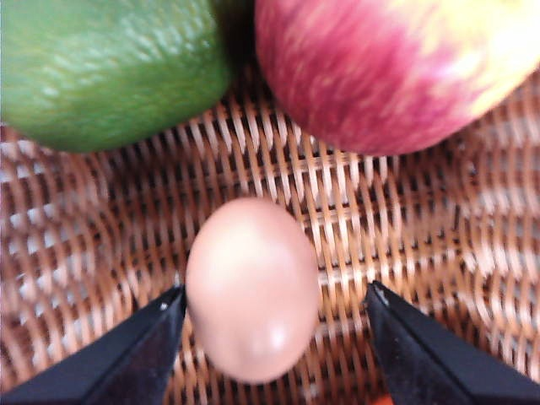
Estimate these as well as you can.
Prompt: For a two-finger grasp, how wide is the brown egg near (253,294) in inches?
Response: 1.6 in.

